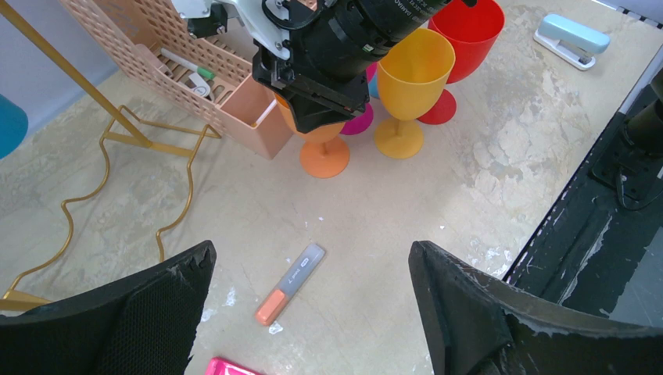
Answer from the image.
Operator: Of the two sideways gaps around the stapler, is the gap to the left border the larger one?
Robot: yes
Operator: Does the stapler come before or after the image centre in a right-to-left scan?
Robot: before
